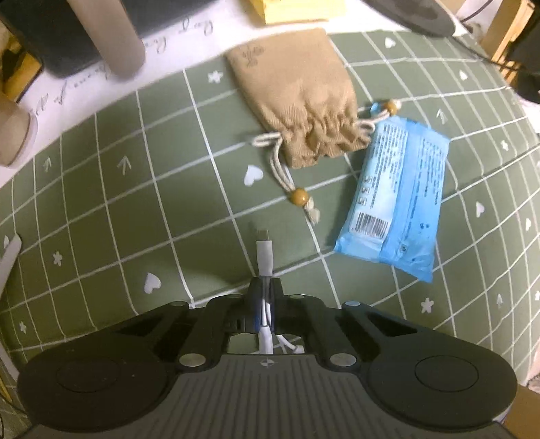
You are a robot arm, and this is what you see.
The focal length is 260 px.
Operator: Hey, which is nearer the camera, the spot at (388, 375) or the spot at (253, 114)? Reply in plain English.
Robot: The spot at (388, 375).
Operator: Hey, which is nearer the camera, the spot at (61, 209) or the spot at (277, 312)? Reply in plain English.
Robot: The spot at (277, 312).
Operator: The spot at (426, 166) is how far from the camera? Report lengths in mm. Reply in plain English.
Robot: That's 170 mm.
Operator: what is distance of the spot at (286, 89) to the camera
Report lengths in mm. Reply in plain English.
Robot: That's 170 mm.
